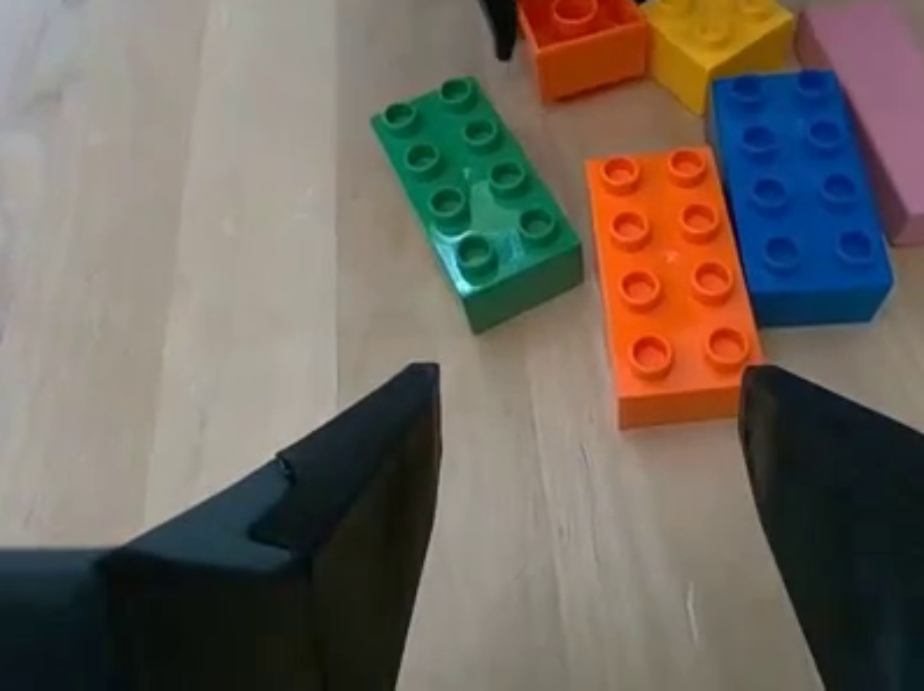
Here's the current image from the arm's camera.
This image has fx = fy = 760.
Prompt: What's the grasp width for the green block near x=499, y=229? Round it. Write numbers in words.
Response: three centimetres

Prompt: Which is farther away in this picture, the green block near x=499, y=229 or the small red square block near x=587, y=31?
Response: the small red square block

